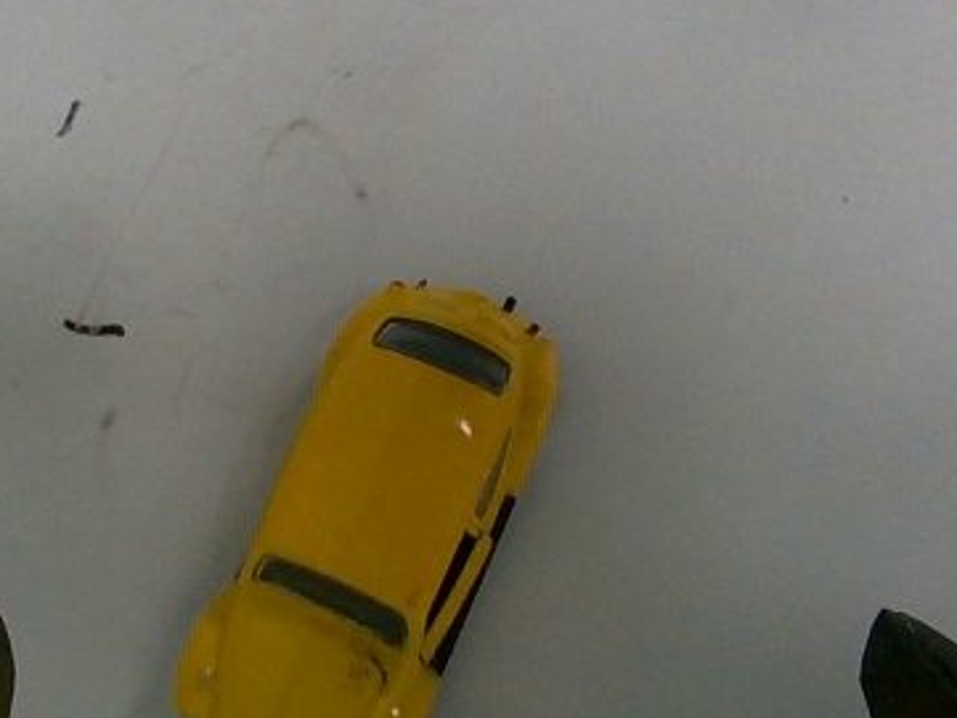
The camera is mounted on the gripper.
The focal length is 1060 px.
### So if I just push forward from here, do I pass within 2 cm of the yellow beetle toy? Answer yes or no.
no

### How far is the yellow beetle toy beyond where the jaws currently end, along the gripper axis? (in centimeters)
6.2

